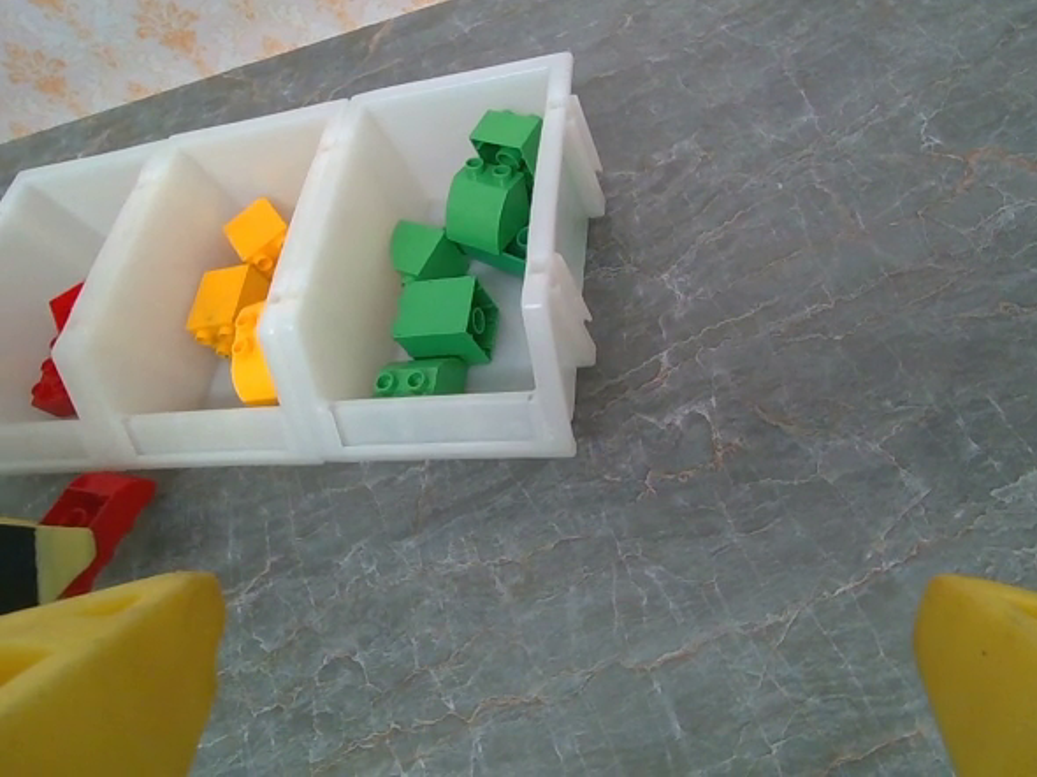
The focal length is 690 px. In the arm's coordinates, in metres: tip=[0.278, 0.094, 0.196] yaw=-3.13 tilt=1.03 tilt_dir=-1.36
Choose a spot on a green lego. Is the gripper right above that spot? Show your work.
Green lego: pixel (447, 315)
Going straight down, the gripper lands at: (738, 701)
Offset right in the image ≈ -0.107 m
Offset up in the image ≈ 0.160 m
Image right, in the arm's axes = (cos(yaw), sin(yaw)) = (cos(-3.13), sin(-3.13)) = (-1.000, -0.012)
Image up, in the arm's axes = (-sin(yaw), cos(yaw)) = (0.012, -1.000)
Move = offset right × image right + offset up × image up = -0.107 × (-1.000, -0.012) + 0.160 × (0.012, -1.000) = (0.109, -0.159) m
Target = tip + move = (0.278, 0.094) + (0.109, -0.159) = (0.387, -0.065) m
Distance to move = √(0.109² + (-0.159)²) = 0.193 m
Lined up (within 0.02 m)? 0.193 ≥ 0.02, so no
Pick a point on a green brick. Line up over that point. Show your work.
Green brick: pixel (424, 254)
Going straight down, the gripper lands at: (738, 701)
Offset right in the image ≈ -0.125 m
Offset up in the image ≈ 0.202 m
Image right, in the arm's axes = (cos(yaw), sin(yaw)) = (cos(-3.13), sin(-3.13)) = (-1.000, -0.012)
Image up, in the arm's axes = (-sin(yaw), cos(yaw)) = (0.012, -1.000)
Move = offset right × image right + offset up × image up = -0.125 × (-1.000, -0.012) + 0.202 × (0.012, -1.000) = (0.127, -0.201) m
Target = tip + move = (0.278, 0.094) + (0.127, -0.201) = (0.405, -0.107) m
Distance to move = √(0.127² + (-0.201)²) = 0.238 m
Lined up before the move (within 0.02 m)? 0.238 ≥ 0.02, so no
